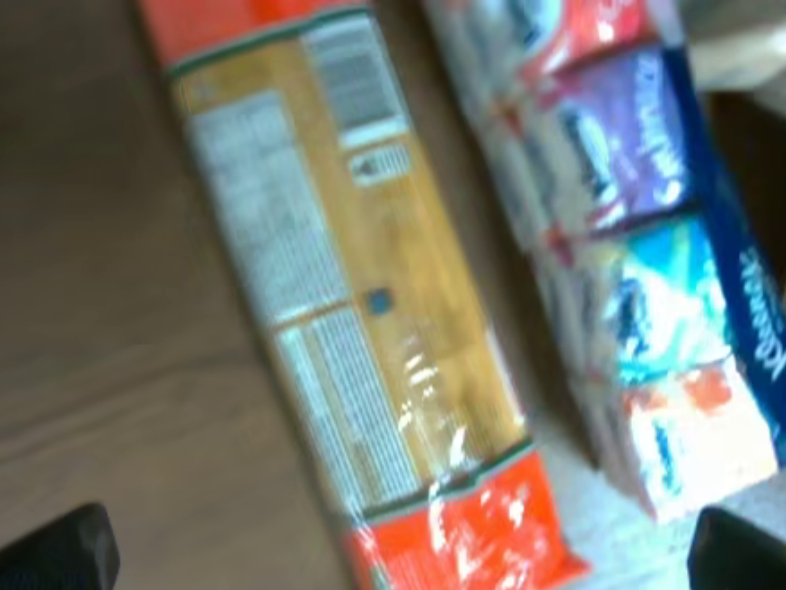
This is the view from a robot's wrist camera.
Operator: Estimate how much forward motion is left before the fingertips come level with the packet at pixel (x=334, y=230). Tell me briefly.
Robot: 140 mm from the fingertips.
Operator: Is the robot's tool lined up with the packet at pixel (x=334, y=230), allowing 10 mm of error? Return a boolean.
Robot: False
